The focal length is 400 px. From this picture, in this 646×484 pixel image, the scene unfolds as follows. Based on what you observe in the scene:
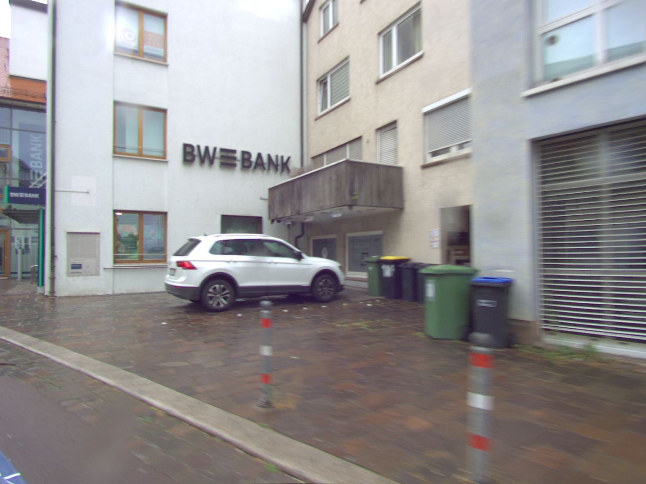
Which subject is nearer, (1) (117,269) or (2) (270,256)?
(2) (270,256)

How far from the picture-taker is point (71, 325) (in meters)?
11.2

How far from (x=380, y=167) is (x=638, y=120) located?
5.85 m

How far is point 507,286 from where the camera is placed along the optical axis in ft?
18.5

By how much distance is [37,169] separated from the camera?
19.4 m

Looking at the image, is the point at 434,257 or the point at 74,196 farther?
the point at 74,196

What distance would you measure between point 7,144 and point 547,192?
906 inches

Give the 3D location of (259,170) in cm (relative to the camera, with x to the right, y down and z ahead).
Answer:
(-229, -253, 1446)

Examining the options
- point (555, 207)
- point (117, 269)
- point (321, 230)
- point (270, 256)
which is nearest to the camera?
point (555, 207)

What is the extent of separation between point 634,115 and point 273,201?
10095 mm

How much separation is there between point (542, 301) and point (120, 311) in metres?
11.1

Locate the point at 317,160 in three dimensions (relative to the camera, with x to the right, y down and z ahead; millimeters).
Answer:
(-211, -2957, 14983)

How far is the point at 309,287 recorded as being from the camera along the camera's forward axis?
9.55m

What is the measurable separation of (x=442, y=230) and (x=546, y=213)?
4.02 meters

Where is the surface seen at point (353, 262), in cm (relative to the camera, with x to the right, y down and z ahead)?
(97, 65, 1302)

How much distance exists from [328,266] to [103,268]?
6.90 m

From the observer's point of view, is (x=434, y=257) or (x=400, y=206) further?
(x=400, y=206)

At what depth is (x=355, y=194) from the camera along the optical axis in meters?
10.0

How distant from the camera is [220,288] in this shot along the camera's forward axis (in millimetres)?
8471

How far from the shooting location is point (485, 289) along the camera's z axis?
578 centimetres

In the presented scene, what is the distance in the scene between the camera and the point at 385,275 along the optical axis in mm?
10431

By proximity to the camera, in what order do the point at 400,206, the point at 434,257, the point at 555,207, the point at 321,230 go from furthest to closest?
the point at 321,230 → the point at 400,206 → the point at 434,257 → the point at 555,207

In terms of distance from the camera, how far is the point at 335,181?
406 inches
